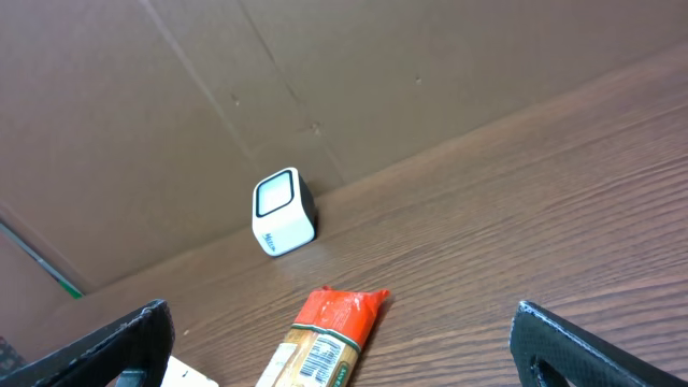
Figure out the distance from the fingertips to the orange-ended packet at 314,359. The orange-ended packet at 314,359 is 8.9 inches away.
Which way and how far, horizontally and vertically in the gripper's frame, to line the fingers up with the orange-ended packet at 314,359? Shift 0.9 inches to the left and 7.0 inches down.
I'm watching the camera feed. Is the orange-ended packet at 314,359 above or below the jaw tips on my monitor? In the camera image, the orange-ended packet at 314,359 is below the jaw tips.
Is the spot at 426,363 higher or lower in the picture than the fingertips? In the picture, the spot at 426,363 appears lower than the fingertips.
